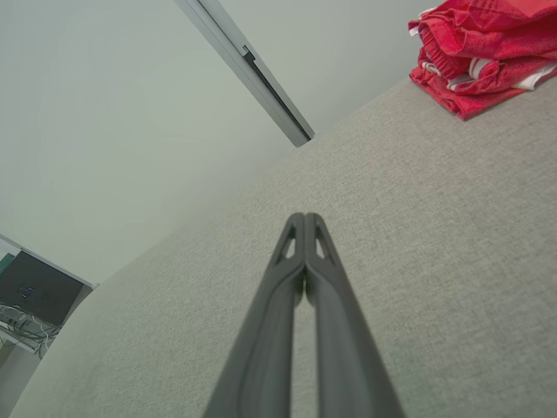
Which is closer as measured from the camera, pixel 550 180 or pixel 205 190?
pixel 550 180

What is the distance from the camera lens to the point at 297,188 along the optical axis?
335 mm

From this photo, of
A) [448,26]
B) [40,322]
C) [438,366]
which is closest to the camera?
[438,366]

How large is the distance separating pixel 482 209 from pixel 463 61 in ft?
0.469

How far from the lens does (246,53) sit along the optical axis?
0.624 meters

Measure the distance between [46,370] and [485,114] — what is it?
28.84 inches

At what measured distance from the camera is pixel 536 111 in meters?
0.189

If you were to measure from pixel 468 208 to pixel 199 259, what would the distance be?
30.8cm

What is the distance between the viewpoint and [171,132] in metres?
0.745

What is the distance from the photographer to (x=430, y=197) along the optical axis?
0.662 feet

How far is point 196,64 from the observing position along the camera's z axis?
63.9 centimetres

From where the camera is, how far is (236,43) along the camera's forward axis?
2.013ft

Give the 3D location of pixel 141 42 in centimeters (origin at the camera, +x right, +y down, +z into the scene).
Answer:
(-28.8, -35.2, 62.0)

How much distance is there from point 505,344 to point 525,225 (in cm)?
6.9

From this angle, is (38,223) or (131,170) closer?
(131,170)

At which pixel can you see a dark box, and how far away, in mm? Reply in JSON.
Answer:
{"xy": [31, 288], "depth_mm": 1858}

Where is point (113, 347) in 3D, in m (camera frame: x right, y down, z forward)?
(-0.206, 0.173, 0.374)

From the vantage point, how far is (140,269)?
52.1cm
